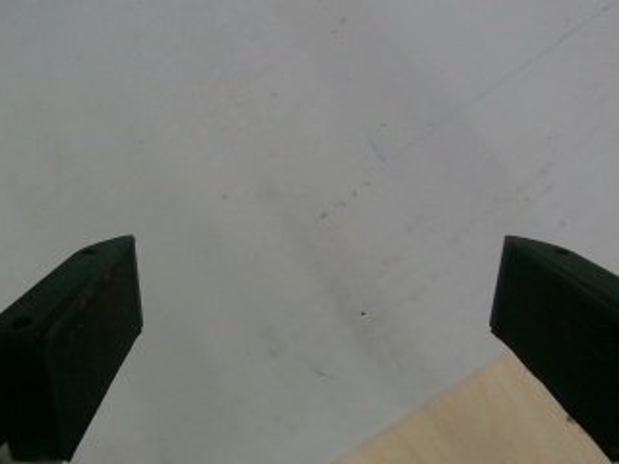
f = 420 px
The white sheet seen at (302, 145) is at a depth of 0.238 m.
Judging by eye, point (190, 403) is 0.234 m from the camera.
The z-distance from the camera to point (407, 345) is 0.236 m.
Looking through the camera, point (596, 147) is about 0.240 m away.
The camera sees point (616, 345) at a depth of 0.069 m.
The distance between the camera and point (142, 246) comes out to 0.236 m.
From the lens, point (345, 180) is about 0.238 m away.
